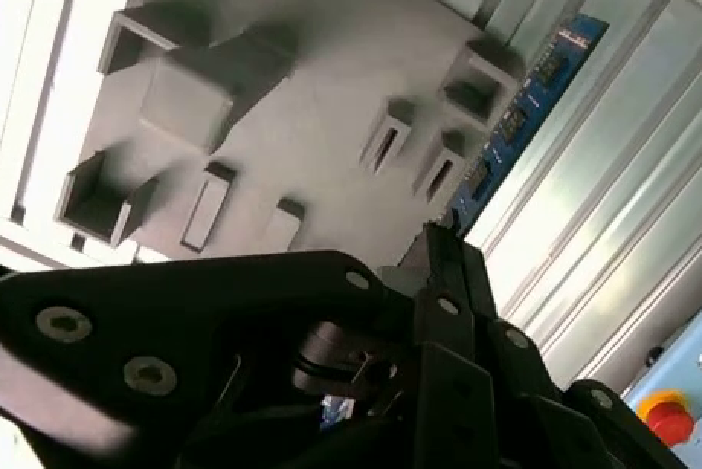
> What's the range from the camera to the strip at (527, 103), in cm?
16.4
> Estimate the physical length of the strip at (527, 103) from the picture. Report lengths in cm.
6.2
